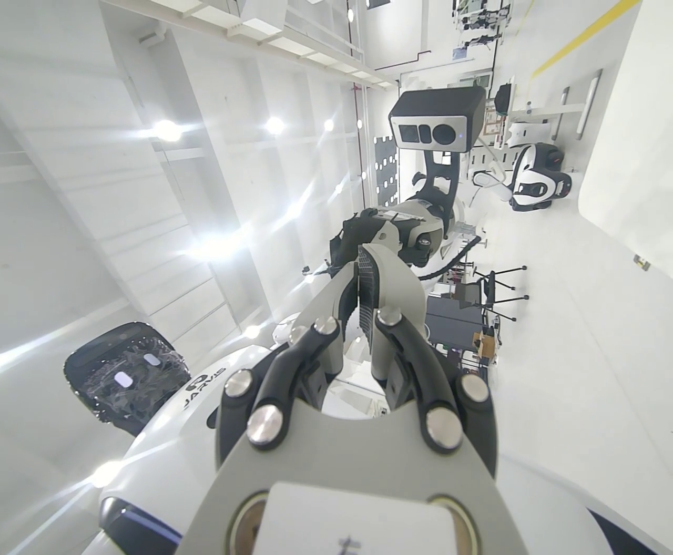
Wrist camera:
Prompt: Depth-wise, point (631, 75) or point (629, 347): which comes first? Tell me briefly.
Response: The nearer to the camera, of point (631, 75) and point (629, 347), is point (631, 75).

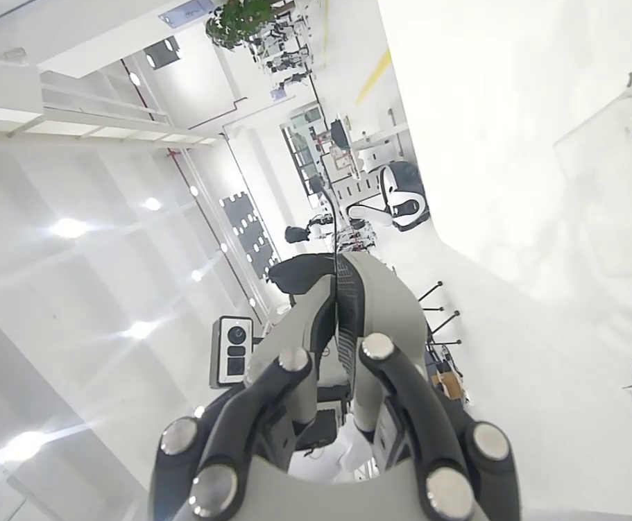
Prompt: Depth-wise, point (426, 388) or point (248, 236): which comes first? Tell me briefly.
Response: The nearer to the camera, of point (426, 388) and point (248, 236), is point (426, 388).

